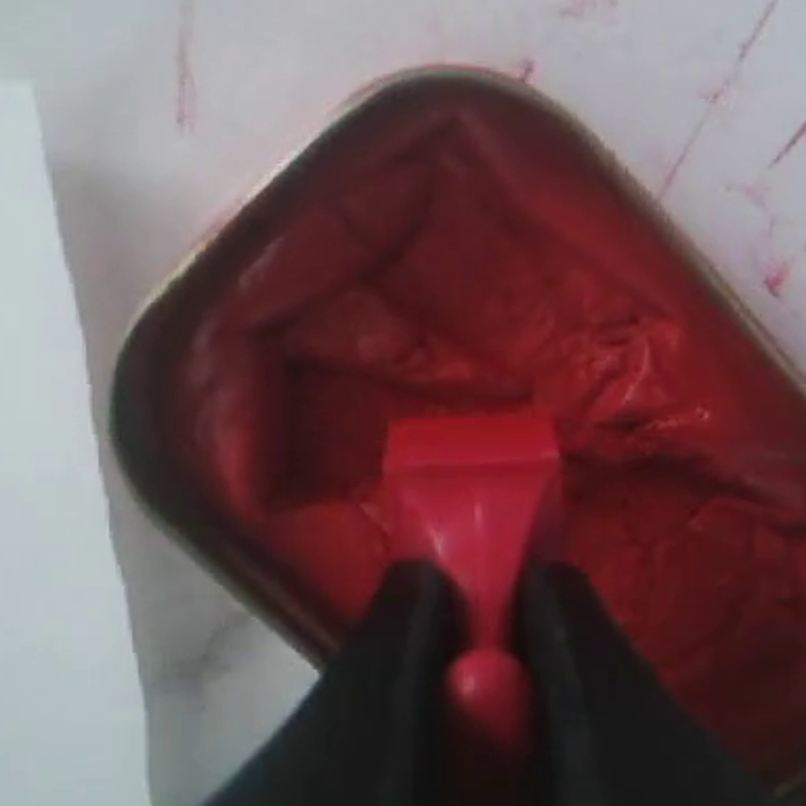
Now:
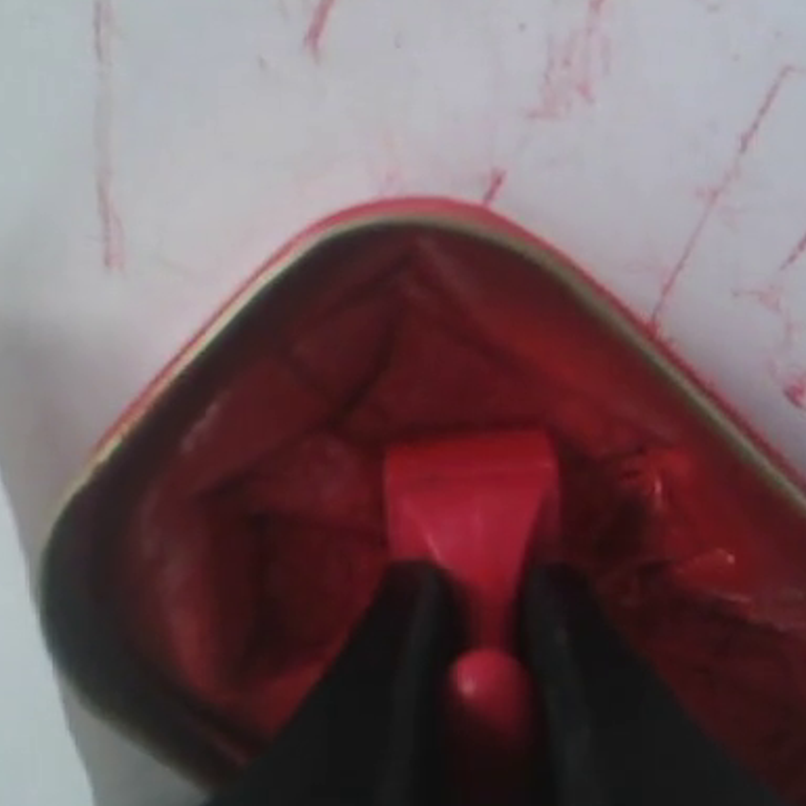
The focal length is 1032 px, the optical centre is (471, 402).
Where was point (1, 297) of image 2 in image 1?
[84, 144]
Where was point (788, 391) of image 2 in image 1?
[767, 281]
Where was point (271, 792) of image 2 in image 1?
on the gripper
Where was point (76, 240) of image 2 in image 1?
[155, 97]
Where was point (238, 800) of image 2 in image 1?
on the gripper
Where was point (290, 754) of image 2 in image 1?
on the gripper
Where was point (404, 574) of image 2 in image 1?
on the gripper
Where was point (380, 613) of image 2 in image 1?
on the gripper
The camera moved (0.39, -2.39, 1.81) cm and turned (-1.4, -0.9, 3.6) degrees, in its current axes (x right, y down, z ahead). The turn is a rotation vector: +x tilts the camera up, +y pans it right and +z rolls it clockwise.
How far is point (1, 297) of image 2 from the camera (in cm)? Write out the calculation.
Same point in image 1: (84, 144)
Lens distortion: small
Corrected for the turn = (84, 144) rotated by (1.4, 0.9, -3.6) degrees = (84, 143)
Shift in y = 143 − 297 = -154 px
Pixels from centre = 143 − 402 = -259 px
Depth = (focal length × move down − pixels from centre × move ahead) ÷ shift = (1032 × (-2.39) − (-259) × 1.81) ÷ (-154) = (-2466.48 − (-468.79)) ÷ (-154) = -1997.69 ÷ (-154) = 13.0 cm
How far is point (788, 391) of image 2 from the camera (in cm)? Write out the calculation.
Same point in image 1: (767, 281)
Lens distortion: small
Corrected for the turn = (767, 281) rotated by (1.4, 0.9, -3.6) degrees = (777, 236)
Shift in y = 236 − 391 = -155 px
Pixels from centre = 236 − 402 = -166 px
Depth = (focal length × move down − pixels from centre × move ahead) ÷ shift = (1032 × (-2.39) − (-166) × 1.81) ÷ (-155) = (-2466.48 − (-300.46)) ÷ (-155) = -2166.02 ÷ (-155) = 14.0 cm
